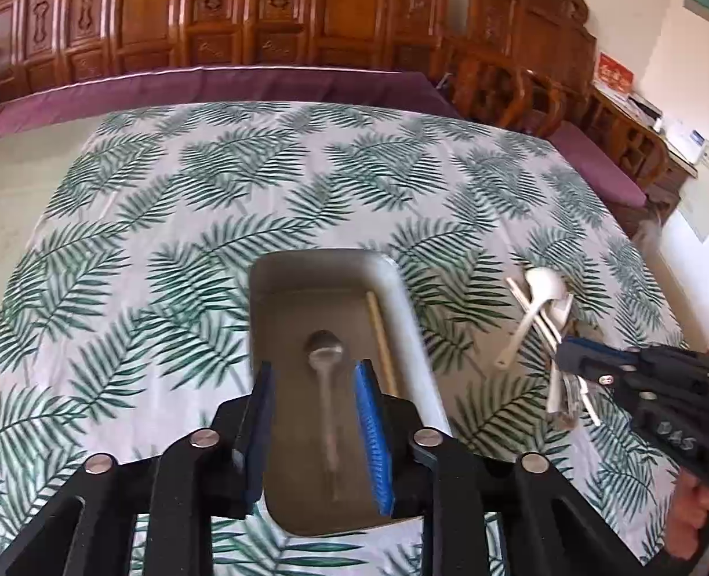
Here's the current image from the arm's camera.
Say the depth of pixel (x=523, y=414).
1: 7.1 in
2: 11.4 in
2
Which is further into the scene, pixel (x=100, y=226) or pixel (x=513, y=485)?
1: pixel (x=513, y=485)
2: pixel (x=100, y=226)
2
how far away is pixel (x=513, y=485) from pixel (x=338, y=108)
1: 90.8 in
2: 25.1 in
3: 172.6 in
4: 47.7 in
2
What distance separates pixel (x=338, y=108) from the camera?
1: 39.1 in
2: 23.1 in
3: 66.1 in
2
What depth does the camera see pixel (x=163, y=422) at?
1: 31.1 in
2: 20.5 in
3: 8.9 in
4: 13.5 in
3
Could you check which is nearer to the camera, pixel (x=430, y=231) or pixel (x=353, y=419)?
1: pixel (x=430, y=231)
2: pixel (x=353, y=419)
2
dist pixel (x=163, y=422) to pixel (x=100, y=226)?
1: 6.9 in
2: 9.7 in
2
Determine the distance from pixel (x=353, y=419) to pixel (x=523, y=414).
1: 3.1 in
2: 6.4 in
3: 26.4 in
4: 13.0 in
2
